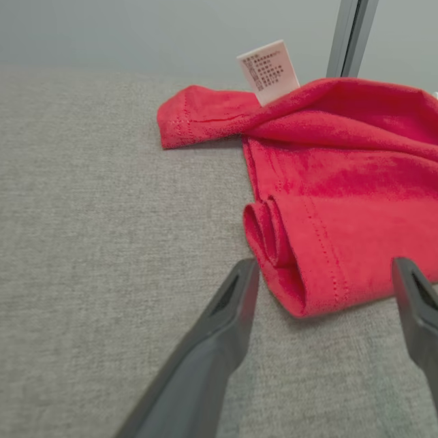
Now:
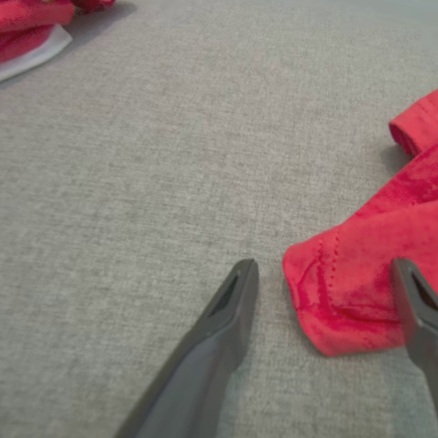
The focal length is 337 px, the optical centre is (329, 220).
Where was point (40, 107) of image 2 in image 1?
out of view
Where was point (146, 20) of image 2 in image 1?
out of view
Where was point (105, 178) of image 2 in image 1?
out of view
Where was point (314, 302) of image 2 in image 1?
moved
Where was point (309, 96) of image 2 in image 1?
[9, 271]
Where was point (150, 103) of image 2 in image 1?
out of view
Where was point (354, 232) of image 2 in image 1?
moved
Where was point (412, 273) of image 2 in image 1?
on the gripper
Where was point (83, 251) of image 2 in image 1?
out of view
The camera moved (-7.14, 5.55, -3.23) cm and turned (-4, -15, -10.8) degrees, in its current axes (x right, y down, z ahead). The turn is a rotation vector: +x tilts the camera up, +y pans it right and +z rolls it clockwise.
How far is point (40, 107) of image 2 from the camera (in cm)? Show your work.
Same point in image 1: out of view, so can't triangulate
Depth by eye ≈ 14.3 cm
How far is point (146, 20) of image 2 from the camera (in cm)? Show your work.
Same point in image 1: out of view, so can't triangulate
Depth by eye ≈ 21.1 cm
